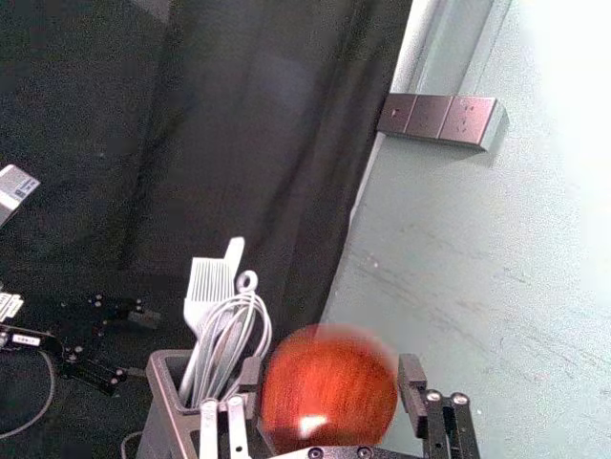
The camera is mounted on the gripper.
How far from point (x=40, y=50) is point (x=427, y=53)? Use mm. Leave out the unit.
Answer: 748
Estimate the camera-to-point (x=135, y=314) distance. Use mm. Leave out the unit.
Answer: 418
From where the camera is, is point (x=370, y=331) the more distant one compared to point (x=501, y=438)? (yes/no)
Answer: yes
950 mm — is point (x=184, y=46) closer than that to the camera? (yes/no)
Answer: yes
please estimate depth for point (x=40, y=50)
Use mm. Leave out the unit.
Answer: 610
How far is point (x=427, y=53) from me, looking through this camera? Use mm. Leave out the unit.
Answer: 835
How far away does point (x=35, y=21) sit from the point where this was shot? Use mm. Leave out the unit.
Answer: 598
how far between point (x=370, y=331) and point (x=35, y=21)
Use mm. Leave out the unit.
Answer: 848
